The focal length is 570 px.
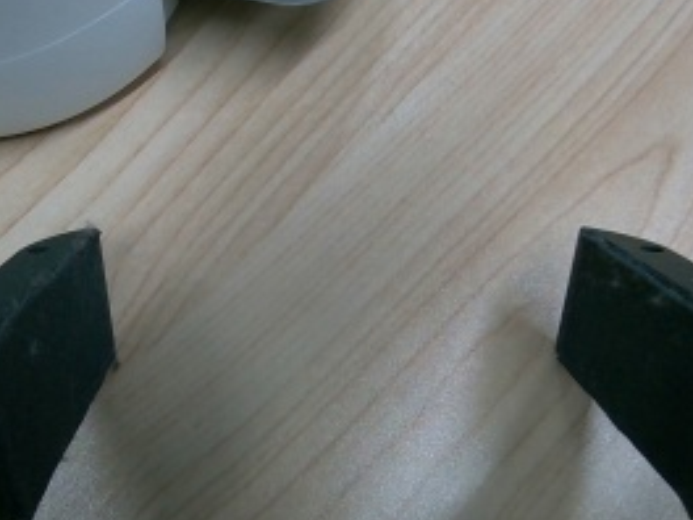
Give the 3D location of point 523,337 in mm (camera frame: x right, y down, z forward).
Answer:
(32, 14, 106)

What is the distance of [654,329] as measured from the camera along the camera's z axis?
0.075m

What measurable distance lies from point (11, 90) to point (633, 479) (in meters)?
0.129

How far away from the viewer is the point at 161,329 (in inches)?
3.96

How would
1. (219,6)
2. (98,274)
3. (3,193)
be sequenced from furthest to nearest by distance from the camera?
1. (219,6)
2. (3,193)
3. (98,274)

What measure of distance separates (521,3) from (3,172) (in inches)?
4.94

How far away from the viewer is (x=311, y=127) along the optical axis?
0.123 meters

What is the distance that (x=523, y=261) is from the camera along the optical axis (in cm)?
11.3

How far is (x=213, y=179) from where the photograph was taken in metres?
0.115

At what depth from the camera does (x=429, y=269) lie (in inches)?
4.36

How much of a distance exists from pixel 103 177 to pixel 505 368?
0.086 m

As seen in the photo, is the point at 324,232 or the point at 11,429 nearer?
the point at 11,429

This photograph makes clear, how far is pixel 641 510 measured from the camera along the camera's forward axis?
95 mm

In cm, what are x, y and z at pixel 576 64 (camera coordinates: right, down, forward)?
(5.3, -4.5, 13.8)

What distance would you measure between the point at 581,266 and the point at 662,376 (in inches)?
0.82

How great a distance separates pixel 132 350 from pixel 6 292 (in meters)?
0.032

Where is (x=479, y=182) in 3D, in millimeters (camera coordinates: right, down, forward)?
(27, -16, 121)

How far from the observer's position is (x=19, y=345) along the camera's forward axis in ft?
0.213

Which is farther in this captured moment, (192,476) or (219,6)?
(219,6)

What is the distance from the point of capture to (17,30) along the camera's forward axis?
93mm

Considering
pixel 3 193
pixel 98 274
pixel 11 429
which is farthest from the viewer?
pixel 3 193

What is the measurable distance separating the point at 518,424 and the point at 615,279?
32mm

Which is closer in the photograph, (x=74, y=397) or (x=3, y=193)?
(x=74, y=397)
